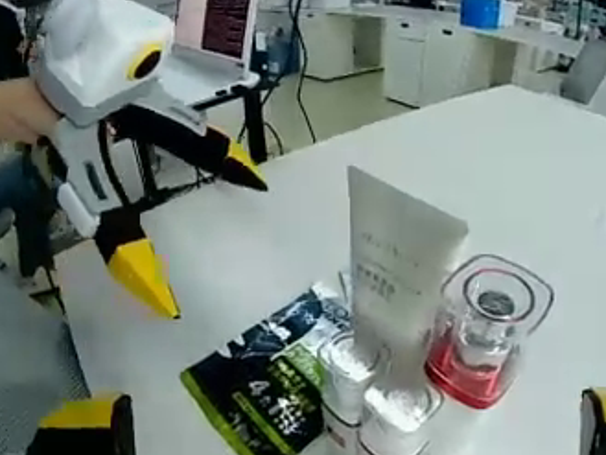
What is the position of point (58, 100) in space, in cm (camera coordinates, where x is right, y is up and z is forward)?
(-14.8, 7.3, 18.8)

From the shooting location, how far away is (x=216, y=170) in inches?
11.40

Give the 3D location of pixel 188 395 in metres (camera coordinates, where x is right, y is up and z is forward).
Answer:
(-0.092, -0.129, 0.274)

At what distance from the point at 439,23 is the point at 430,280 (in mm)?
2745

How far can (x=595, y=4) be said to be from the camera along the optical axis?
9.836 ft

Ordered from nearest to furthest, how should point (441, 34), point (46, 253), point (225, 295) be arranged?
point (225, 295), point (46, 253), point (441, 34)

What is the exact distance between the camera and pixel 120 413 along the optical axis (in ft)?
0.300

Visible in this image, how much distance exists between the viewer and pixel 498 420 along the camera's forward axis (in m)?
0.228

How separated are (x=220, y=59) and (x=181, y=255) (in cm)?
31.8

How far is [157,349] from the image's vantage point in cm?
31.3

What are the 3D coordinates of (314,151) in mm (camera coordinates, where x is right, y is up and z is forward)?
(16, 120, 612)

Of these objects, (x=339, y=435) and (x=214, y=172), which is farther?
(x=214, y=172)

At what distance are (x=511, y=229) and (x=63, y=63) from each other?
1.502 ft

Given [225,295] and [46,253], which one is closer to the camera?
[225,295]

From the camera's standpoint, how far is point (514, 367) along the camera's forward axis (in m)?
0.137

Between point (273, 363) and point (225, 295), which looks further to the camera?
point (225, 295)

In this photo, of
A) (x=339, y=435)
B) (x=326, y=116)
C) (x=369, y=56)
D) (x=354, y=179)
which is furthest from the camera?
(x=369, y=56)

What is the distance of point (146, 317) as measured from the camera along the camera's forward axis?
1.132 feet

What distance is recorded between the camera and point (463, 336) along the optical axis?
133 millimetres

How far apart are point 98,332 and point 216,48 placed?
44.4cm

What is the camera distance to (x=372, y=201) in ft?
0.508

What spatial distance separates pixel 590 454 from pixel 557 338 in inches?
10.34

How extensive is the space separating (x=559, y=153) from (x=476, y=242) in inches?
13.78
